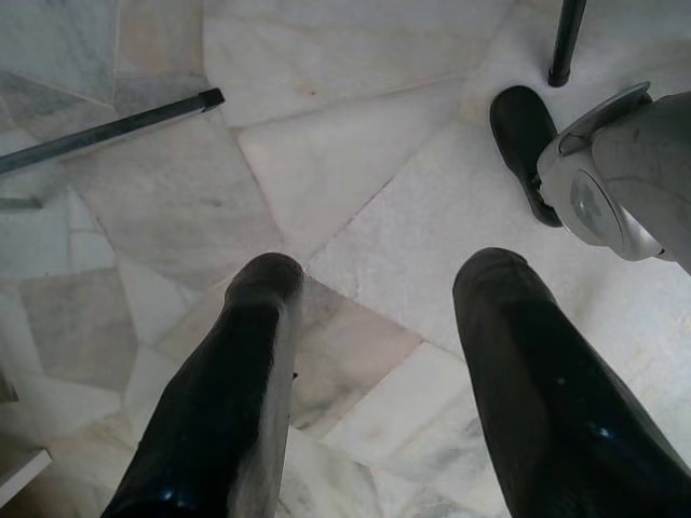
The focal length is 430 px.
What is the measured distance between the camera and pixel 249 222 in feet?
2.195

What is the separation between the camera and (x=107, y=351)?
33.32 inches

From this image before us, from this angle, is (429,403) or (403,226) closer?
(403,226)

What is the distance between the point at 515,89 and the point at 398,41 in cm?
16.0

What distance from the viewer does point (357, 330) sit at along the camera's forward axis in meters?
0.700

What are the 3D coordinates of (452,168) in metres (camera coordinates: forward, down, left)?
(0.590, -0.128, -0.146)

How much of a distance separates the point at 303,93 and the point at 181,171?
22.6 cm

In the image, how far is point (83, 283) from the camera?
2.616 feet

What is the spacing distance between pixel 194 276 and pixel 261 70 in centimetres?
34.9

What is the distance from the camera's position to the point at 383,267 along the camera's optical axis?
654 mm

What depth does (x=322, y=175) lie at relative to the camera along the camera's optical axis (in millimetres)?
623

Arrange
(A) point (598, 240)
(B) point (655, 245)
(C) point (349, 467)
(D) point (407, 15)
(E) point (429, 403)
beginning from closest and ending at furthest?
1. (B) point (655, 245)
2. (A) point (598, 240)
3. (D) point (407, 15)
4. (E) point (429, 403)
5. (C) point (349, 467)

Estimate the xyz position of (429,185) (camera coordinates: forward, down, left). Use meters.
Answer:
(0.602, -0.108, -0.115)

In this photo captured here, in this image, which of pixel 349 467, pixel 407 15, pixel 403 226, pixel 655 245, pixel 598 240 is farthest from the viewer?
pixel 349 467

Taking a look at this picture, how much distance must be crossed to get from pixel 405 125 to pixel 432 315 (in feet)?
0.938

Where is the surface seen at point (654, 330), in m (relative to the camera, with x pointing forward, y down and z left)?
(0.612, 0.098, -0.442)

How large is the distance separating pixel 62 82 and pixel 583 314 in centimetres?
85.3

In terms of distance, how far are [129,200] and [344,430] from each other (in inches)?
21.44

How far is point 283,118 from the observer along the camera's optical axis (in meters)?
0.605

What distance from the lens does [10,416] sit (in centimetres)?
100.3

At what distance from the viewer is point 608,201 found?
0.273 metres

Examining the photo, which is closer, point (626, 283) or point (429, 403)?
point (626, 283)

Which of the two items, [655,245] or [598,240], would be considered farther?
[598,240]
